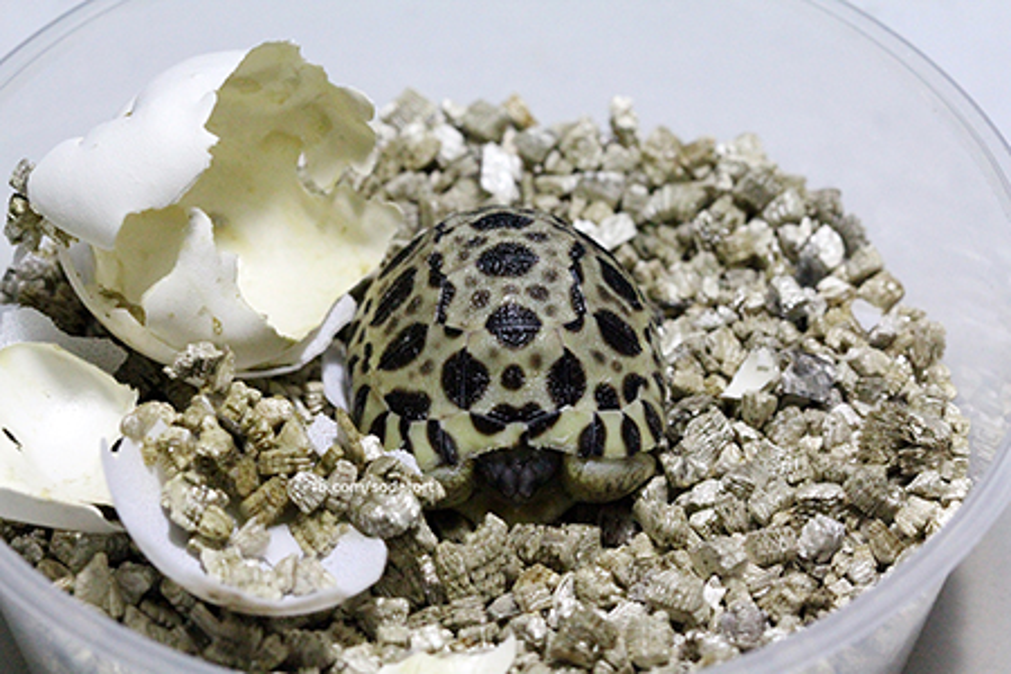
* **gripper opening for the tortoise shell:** 3.6 cm
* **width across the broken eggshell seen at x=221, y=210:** 3.7 cm
